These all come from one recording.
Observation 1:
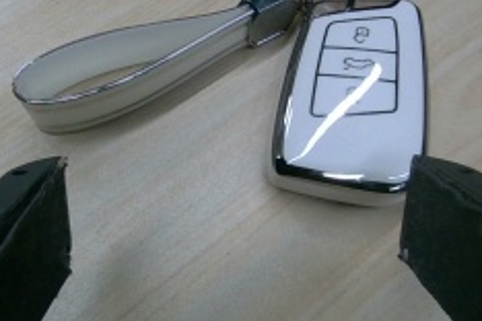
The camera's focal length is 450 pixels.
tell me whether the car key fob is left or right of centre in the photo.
right

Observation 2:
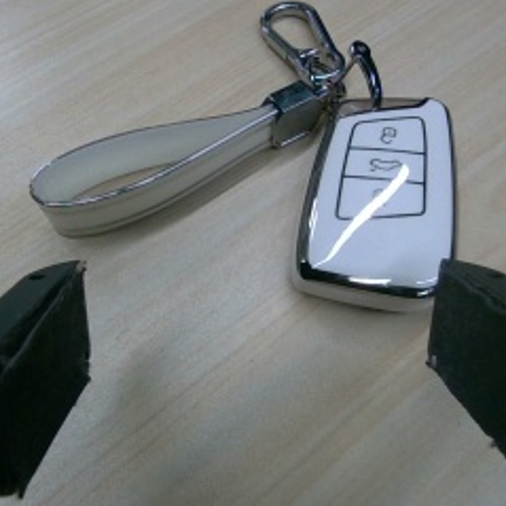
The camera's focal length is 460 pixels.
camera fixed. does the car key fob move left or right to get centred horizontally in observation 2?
left

